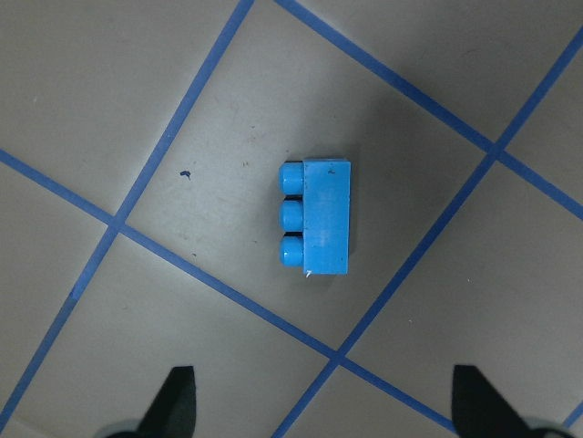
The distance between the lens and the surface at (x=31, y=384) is 41.7 centimeters.
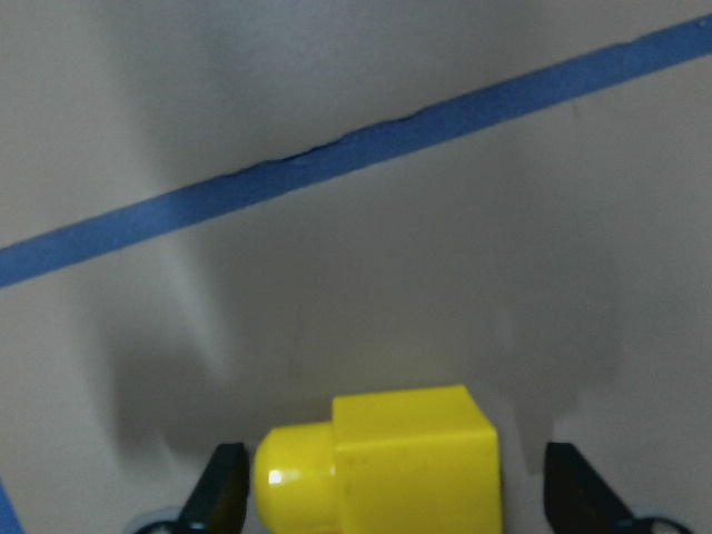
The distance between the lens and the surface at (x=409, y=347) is 14.9 centimeters.
